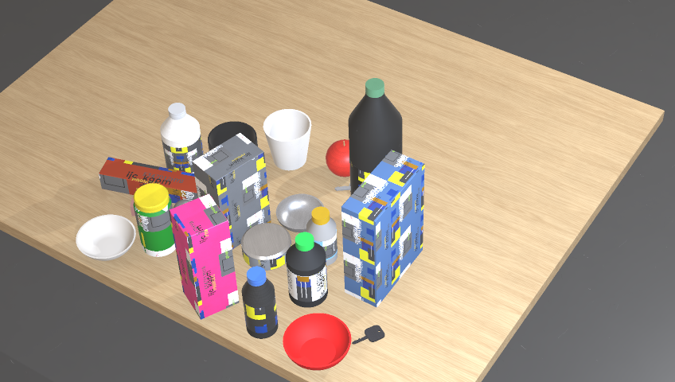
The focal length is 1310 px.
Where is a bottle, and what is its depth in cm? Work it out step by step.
Location: (306, 271)
Opposite edges: (287, 271), (326, 268)
Apparent span = sqrt((326 - 287)^2 + (271 - 268)^2) = 39 px
True span: about 6.3 cm
Distance from the camera = focal length * true span / apparent span = 1310 * 6.3 / 39 = 211.6 cm
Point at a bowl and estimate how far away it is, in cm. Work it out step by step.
Location: (297, 212)
Opposite edges: (285, 228), (308, 195)
Apparent span = sqrt((308 - 285)^2 + (228 - 195)^2) = 40 px
True span: about 7.4 cm
Distance from the camera = focal length * true span / apparent span = 1310 * 7.4 / 40 = 242.3 cm
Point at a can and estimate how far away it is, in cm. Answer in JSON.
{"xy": [266, 246], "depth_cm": 221.3}
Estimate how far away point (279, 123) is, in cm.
239.0
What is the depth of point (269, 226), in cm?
224.5
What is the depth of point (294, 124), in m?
2.393
